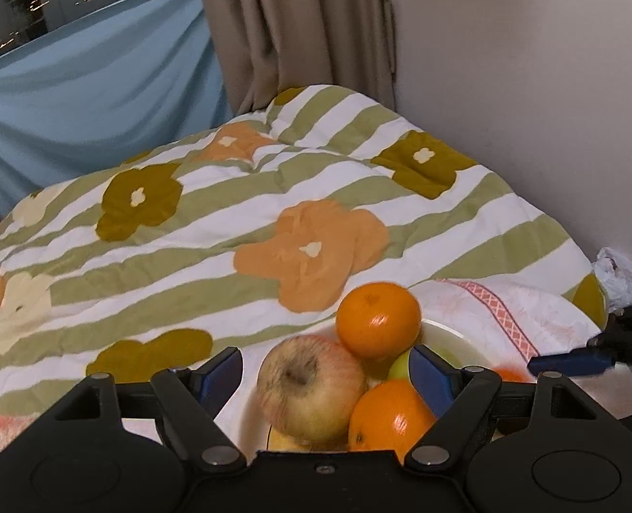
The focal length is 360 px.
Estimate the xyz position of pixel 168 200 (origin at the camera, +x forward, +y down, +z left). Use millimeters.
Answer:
(742, -128, 330)

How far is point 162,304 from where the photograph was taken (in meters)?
0.58

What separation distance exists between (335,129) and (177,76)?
0.68 metres

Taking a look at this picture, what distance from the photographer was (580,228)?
721mm

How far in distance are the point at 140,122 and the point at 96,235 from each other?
633 millimetres

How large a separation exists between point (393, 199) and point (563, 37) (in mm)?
569

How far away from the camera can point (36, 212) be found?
85.9 centimetres

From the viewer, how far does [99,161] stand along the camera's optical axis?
1170 millimetres

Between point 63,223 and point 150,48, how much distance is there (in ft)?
2.29

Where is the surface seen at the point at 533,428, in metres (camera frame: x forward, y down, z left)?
(0.061, 0.038, -0.048)

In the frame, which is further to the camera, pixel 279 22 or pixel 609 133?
pixel 279 22

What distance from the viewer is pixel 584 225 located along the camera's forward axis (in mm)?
703

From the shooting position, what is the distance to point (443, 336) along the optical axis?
10.02 inches

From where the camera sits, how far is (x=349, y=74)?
3.953 ft

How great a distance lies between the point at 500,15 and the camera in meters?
0.66

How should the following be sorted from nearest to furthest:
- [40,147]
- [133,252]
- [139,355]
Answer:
[139,355]
[133,252]
[40,147]

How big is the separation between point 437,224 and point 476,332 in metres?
0.38

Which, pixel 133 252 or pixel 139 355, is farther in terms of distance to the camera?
pixel 133 252

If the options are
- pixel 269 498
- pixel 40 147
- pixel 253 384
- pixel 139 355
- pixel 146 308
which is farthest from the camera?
pixel 40 147

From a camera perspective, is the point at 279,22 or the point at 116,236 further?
the point at 279,22

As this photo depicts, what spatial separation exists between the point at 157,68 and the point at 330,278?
1067mm

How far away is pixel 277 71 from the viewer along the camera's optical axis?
3.258 feet

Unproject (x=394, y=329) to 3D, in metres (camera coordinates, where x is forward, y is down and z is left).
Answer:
(0.223, 0.047, -0.051)
